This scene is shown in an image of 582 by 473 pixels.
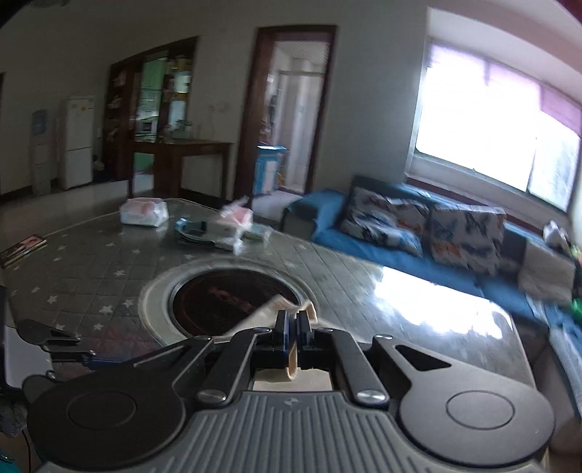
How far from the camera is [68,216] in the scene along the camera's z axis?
83.93 inches

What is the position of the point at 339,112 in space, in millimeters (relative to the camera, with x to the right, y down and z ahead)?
(412, -1206, 2072)

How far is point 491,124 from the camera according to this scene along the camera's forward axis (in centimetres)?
201.5

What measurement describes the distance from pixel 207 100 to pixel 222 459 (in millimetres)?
3189

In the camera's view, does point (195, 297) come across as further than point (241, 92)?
No

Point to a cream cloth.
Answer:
[278, 305]

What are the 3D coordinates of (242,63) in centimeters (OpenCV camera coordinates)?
(-50.4, -195.0, 225.8)

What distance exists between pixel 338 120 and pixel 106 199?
9.080 feet

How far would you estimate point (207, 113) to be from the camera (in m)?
2.607

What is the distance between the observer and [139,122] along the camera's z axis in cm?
371.7

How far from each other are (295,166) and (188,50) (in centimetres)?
276.0

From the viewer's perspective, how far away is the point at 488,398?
0.046 meters

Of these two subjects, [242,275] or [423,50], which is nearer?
[242,275]

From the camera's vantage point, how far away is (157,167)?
2.616 m

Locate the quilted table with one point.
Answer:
(90, 287)

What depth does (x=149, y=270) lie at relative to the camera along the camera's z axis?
0.501 m

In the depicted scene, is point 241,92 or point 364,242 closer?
point 364,242

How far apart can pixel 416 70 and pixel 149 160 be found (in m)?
3.537

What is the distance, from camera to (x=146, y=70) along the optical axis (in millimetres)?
3115
